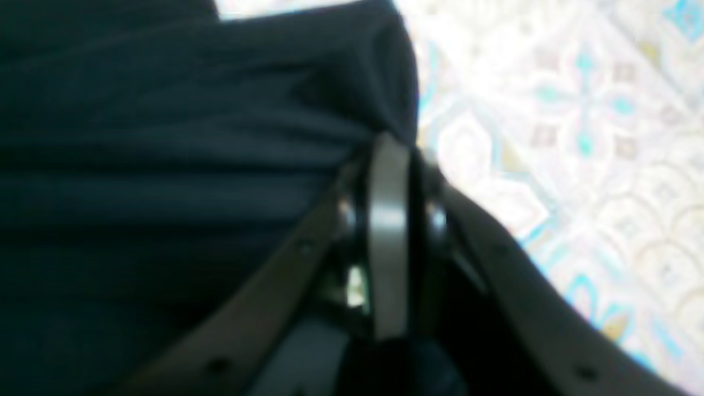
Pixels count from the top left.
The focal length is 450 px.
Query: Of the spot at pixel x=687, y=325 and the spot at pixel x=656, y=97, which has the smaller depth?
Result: spot at pixel x=687, y=325
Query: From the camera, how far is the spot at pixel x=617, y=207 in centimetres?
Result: 20.7
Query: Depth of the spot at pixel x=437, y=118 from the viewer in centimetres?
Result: 22.0
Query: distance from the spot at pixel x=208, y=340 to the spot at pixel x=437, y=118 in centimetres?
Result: 17.8
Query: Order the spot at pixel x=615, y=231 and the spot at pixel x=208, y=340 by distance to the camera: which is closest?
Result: spot at pixel x=208, y=340
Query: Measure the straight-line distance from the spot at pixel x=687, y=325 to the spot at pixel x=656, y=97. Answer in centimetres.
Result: 11.9
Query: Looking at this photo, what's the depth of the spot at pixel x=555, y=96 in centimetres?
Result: 22.5
